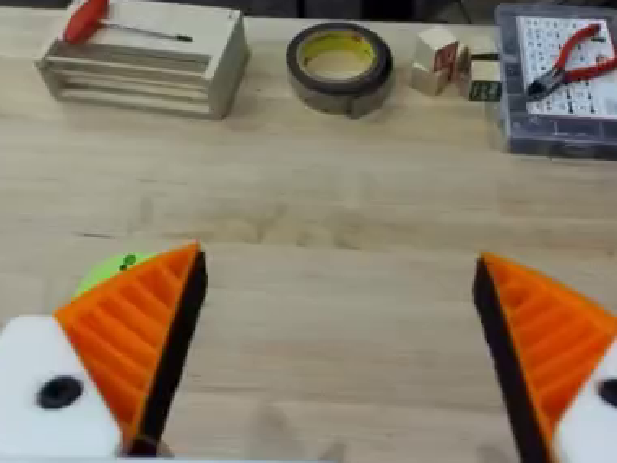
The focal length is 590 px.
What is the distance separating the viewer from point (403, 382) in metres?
0.454

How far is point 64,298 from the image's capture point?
0.506m

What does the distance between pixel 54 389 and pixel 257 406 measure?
33.7cm

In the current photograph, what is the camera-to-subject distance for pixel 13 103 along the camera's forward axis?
636mm

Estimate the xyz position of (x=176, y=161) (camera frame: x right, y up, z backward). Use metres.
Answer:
(-0.129, 0.068, -0.584)

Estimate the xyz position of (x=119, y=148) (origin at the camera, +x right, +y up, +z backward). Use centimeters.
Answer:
(-18.7, 8.2, -59.6)

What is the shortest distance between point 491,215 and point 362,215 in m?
0.117

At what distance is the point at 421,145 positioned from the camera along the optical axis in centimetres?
58.5

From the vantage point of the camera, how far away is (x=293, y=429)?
438 mm

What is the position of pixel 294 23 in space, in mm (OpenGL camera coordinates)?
(-16, 243, -697)

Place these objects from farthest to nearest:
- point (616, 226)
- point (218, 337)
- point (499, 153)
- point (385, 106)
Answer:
point (385, 106)
point (499, 153)
point (616, 226)
point (218, 337)

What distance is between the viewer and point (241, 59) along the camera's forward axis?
0.643m

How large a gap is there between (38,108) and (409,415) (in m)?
0.486

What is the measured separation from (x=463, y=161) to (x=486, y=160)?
0.022 m

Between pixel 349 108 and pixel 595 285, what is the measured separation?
0.932 feet

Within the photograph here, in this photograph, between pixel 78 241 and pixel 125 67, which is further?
pixel 125 67

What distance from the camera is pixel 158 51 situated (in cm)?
59.4

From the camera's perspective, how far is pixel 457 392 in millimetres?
448

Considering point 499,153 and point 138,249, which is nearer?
point 138,249

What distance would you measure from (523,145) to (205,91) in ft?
1.024

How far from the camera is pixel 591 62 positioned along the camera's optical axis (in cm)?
58.8

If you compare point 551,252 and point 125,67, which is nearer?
point 551,252

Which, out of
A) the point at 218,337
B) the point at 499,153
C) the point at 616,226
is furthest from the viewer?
the point at 499,153
